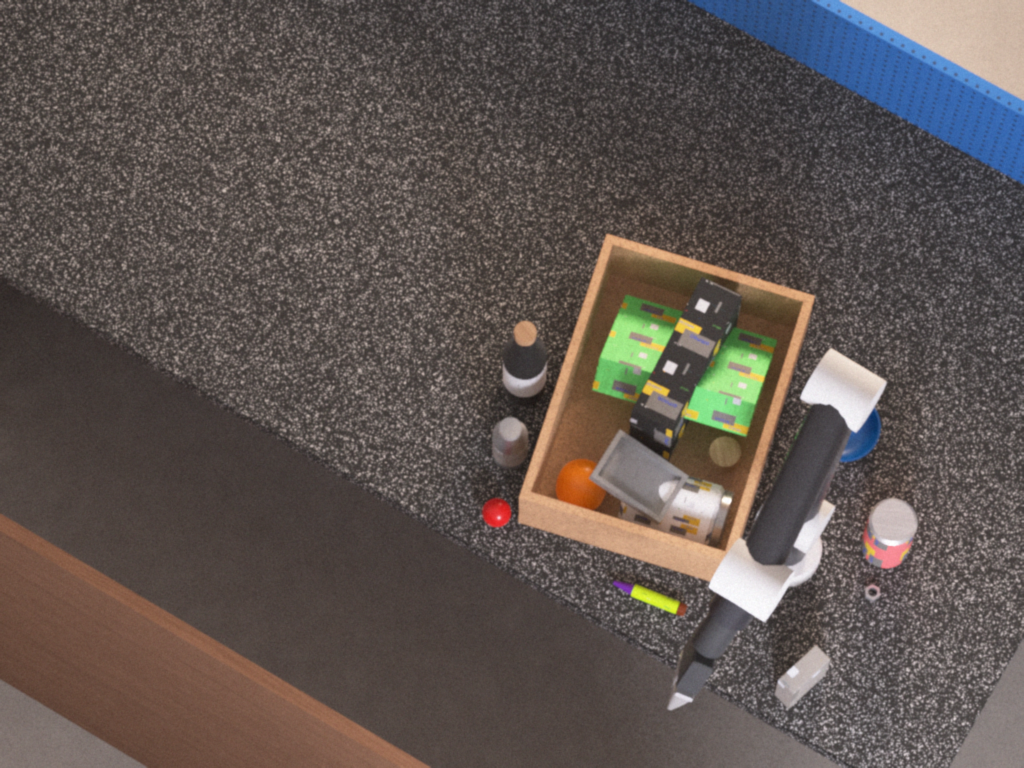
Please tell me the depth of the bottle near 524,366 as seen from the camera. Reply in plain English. Maybe 530 cm.
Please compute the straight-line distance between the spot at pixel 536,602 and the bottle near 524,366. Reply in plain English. Looks like 107 cm.
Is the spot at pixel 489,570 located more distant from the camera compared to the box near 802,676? yep
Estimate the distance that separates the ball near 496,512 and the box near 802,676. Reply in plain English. Somewhere around 48 cm.
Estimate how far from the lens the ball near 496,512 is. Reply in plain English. Approximately 535 cm.
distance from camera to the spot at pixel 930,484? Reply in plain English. Around 541 cm.
